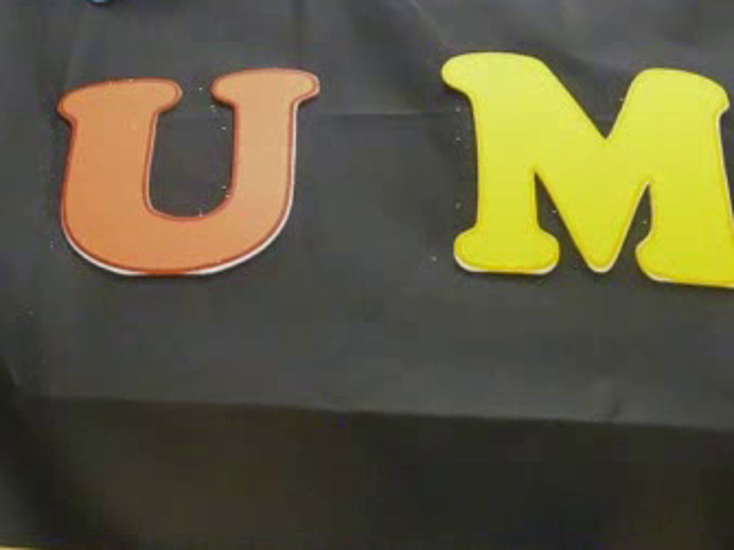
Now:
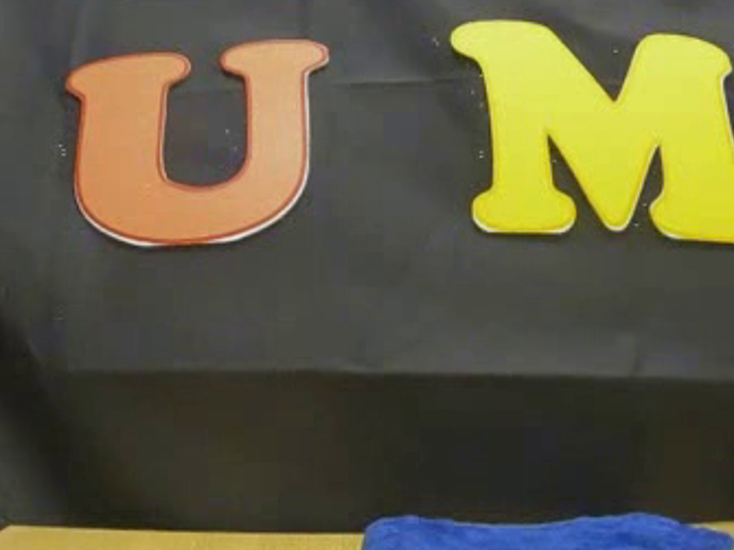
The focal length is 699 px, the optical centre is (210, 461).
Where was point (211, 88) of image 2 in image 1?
[201, 116]
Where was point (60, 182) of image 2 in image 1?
[47, 206]
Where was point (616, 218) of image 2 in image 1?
[601, 258]
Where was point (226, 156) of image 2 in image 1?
[211, 186]
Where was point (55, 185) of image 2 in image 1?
[43, 208]
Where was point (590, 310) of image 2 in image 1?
[568, 352]
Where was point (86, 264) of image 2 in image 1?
[68, 289]
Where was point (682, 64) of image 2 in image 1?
[678, 100]
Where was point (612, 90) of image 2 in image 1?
[604, 127]
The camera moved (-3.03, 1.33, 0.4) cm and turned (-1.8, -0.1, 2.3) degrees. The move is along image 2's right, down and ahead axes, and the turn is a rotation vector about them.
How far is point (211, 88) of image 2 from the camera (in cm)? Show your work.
In image 1: (201, 116)
Lens distortion: too large to triangulate
Depth ≈ 71.3 cm
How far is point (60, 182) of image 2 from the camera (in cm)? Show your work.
In image 1: (47, 206)
Lens distortion: too large to triangulate
Depth ≈ 76.1 cm
